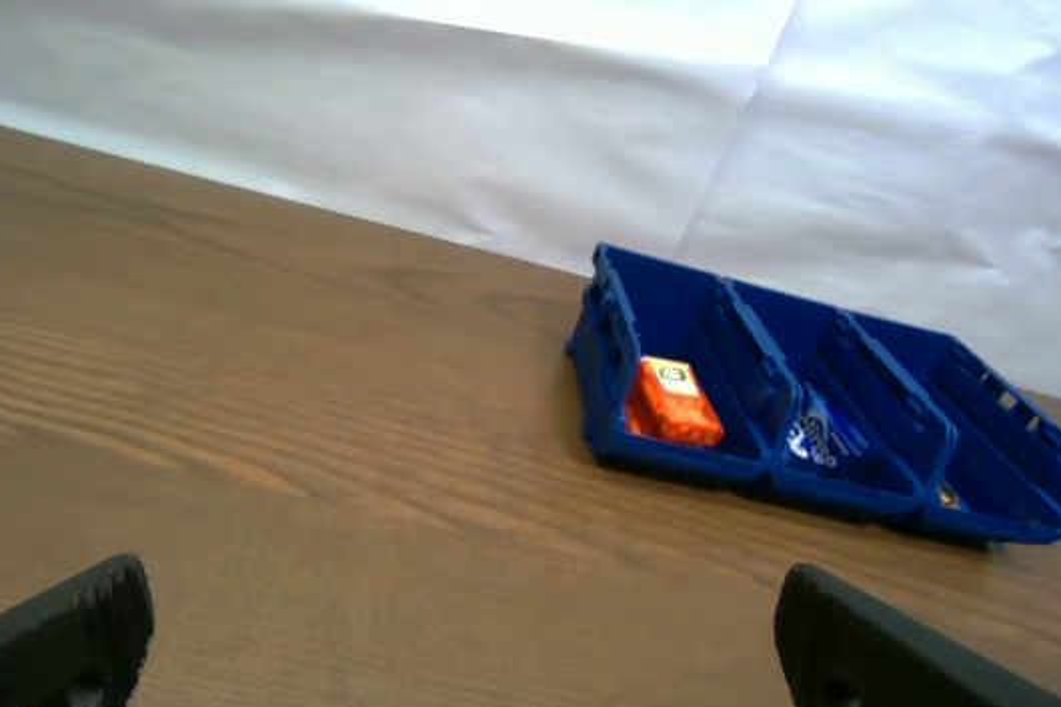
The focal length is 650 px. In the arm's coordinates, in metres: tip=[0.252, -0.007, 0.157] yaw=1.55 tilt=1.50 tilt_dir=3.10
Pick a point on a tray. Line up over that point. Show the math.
Tray: at (627, 329)
Spot straight below the gripper: below the image
Offset right in the image ≈ 0.108 m
Offset up in the image ≈ 0.274 m
Image right, in the arm's axes = (cos(yaw), sin(yaw)) = (cos(1.55), sin(1.55)) = (0.021, 1.000)
Image up, in the arm's axes = (-sin(yaw), cos(yaw)) = (-1.000, 0.021)
Move = offset right · image right + offset up · image up = 0.108 · (0.021, 1.000) + 0.274 · (-1.000, 0.021) = (-0.272, 0.114) m
Target = tip + move = (0.252, -0.007) + (-0.272, 0.114) = (-0.020, 0.107) m
Distance to move = √((-0.272)² + 0.114²) = 0.295 m
Already lined up (within 0.02 m)? 0.295 ≥ 0.02, so no
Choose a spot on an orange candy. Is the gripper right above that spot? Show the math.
Orange candy: at (671, 401)
Spot straight below the gripper: below the image
Offset right in the image ≈ 0.149 m
Offset up in the image ≈ 0.264 m
Image right, in the arm's axes = (cos(yaw), sin(yaw)) = (cos(1.55), sin(1.55)) = (0.021, 1.000)
Image up, in the arm's axes = (-sin(yaw), cos(yaw)) = (-1.000, 0.021)
Move = offset right · image right + offset up · image up = 0.149 · (0.021, 1.000) + 0.264 · (-1.000, 0.021) = (-0.261, 0.155) m
Target = tip + move = (0.252, -0.007) + (-0.261, 0.155) = (-0.009, 0.148) m
Distance to move = √((-0.261)² + 0.155²) = 0.304 m
Lined up (within 0.02 m)? 0.304 ≥ 0.02, so no
